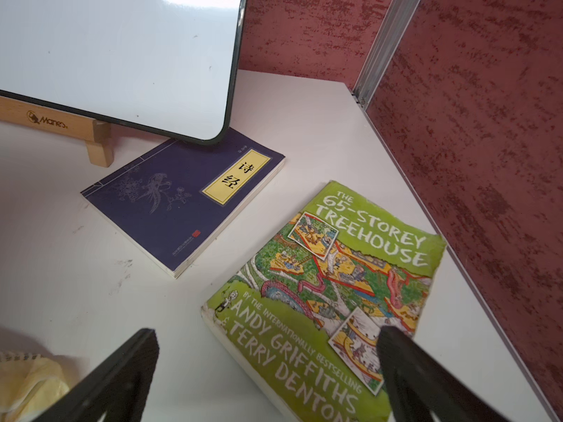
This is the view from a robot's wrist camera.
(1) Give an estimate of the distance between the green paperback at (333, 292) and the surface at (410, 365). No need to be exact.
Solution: About 0.13 meters.
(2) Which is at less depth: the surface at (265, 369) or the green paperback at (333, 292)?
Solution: The surface at (265, 369).
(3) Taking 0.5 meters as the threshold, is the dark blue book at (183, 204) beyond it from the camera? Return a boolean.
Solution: False
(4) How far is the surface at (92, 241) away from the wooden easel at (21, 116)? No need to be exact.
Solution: About 0.13 meters.
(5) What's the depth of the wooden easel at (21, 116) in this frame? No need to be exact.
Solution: About 0.20 meters.
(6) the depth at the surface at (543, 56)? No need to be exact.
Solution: About 0.27 meters.
